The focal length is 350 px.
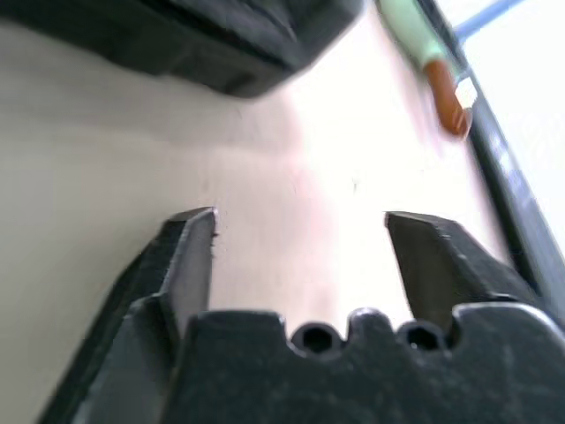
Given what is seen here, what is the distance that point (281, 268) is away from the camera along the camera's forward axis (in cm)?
12.8

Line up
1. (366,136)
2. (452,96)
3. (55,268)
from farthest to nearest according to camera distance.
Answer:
1. (452,96)
2. (366,136)
3. (55,268)

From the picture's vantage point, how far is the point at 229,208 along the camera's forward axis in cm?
12.1

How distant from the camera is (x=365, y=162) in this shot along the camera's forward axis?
0.212 metres

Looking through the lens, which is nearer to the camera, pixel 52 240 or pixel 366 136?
pixel 52 240

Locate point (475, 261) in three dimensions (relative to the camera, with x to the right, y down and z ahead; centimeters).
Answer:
(3.9, 1.0, 6.9)

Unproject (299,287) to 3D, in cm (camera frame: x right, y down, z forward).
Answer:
(0.8, 2.9, 13.1)

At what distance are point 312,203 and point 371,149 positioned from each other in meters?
0.088

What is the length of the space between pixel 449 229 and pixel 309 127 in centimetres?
11.5

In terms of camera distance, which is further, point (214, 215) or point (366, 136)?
point (366, 136)

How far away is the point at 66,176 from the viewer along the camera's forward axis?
0.279ft

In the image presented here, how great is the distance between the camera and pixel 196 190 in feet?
0.370

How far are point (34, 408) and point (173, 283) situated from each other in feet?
0.117

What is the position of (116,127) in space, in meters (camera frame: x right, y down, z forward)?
(-0.047, -0.023, 0.099)

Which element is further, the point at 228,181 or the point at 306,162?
the point at 306,162

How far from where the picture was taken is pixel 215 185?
120 millimetres

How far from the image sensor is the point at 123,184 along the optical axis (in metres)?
0.094

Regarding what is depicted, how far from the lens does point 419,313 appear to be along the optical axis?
87 millimetres

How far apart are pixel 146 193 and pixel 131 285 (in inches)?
1.54

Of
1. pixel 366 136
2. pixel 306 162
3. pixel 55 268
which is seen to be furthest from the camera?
pixel 366 136

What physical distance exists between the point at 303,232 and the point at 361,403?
0.338ft

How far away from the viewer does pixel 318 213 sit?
0.159 m
